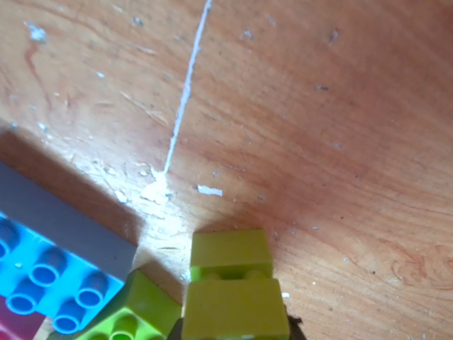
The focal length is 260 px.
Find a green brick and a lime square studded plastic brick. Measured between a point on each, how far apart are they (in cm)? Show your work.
Green brick: at (234, 328), depth ≈ 8.0 cm
Lime square studded plastic brick: at (227, 253), depth ≈ 10.4 cm
Offset across the image ≈ 1.6 cm
Depth offset = 10.4 - 8.0 = 2.4 cm
Straight-line distance = √(offset across the image² + depth offset²) = √(1.6² + 2.4²) = 2.9 cm
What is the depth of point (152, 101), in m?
0.090
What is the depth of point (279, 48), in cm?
8.6
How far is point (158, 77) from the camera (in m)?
0.087
